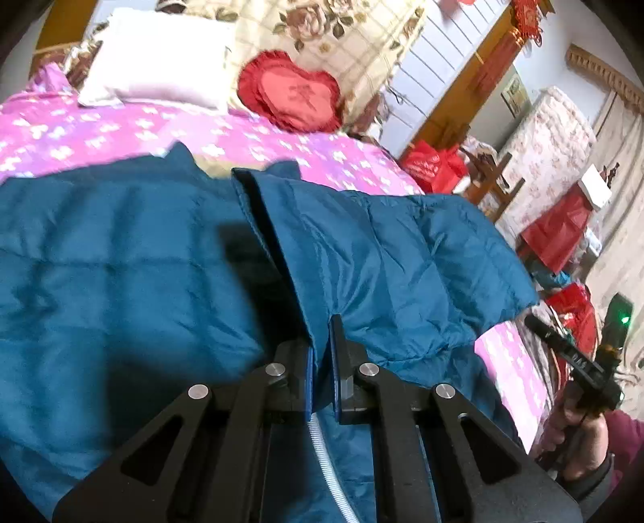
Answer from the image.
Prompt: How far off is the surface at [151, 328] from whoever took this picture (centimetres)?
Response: 11.2 centimetres

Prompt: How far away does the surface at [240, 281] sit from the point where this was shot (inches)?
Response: 6.2 inches

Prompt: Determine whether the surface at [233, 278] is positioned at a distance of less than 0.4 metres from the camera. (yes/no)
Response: yes

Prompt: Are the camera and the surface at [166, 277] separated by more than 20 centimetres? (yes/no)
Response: no

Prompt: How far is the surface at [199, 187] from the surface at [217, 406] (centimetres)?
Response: 22.4 centimetres

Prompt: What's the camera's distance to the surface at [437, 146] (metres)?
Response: 1.262 metres

